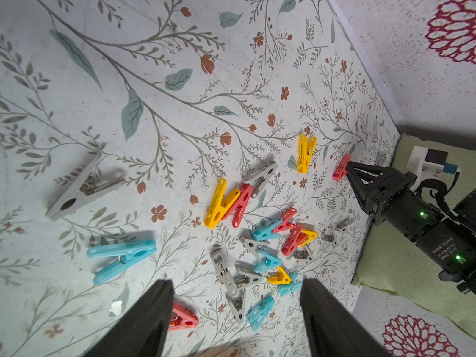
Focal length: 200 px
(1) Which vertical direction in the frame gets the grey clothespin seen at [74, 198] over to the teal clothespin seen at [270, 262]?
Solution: down
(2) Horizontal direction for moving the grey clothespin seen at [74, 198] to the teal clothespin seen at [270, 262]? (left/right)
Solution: right
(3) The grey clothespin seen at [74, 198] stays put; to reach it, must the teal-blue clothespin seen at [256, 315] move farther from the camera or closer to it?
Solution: closer
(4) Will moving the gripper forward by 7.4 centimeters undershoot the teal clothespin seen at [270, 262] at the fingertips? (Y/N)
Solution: Y
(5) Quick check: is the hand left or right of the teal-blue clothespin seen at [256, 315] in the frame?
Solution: left
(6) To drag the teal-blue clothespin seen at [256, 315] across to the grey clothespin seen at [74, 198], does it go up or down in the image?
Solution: up
